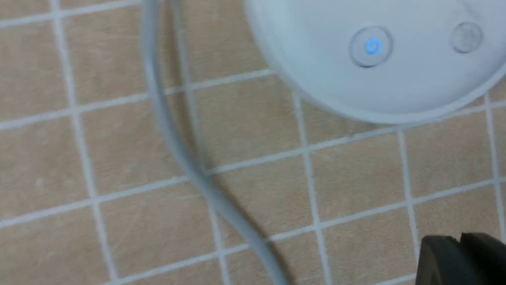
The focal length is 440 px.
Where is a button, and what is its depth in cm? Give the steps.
Location: (372, 41)
Opposite edges: (350, 53), (392, 39)
Span in the image = √((392 − 350)² + (53 − 39)²) = 44 px
Actual span ≈ 2.1 cm
Distance from the camera = focal length × actual span ÷ span in the image = 440 × 2.1 ÷ 44 = 21.0 cm
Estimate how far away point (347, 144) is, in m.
0.23
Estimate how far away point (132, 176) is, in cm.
21.5
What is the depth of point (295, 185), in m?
0.23
